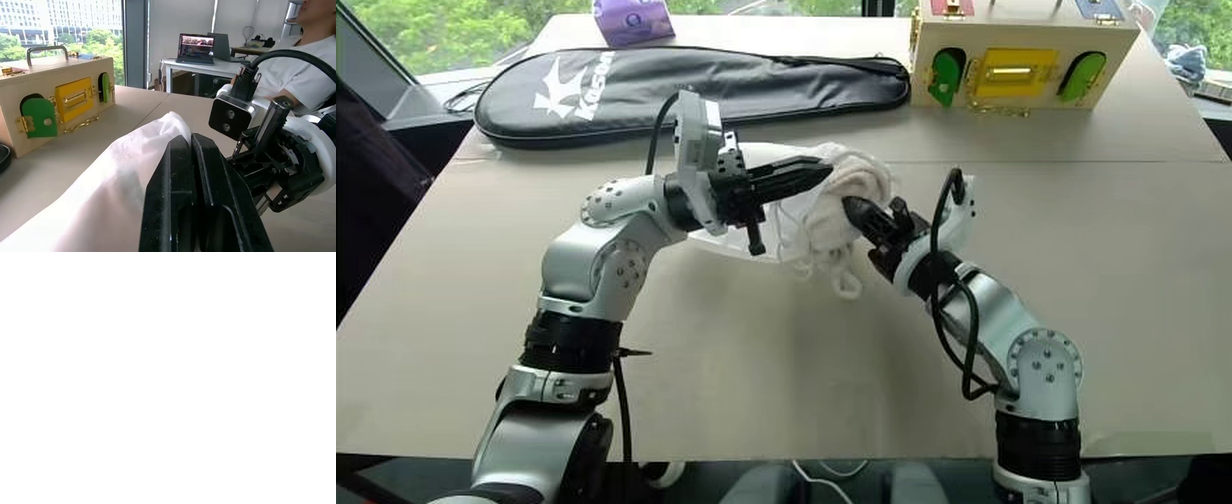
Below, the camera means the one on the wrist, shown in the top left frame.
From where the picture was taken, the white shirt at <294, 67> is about 856mm away.
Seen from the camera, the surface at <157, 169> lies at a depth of 72mm.
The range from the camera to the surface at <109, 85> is 530mm.
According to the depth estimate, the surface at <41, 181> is 306mm from the camera.
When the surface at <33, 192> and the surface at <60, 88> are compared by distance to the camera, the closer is the surface at <33, 192>.
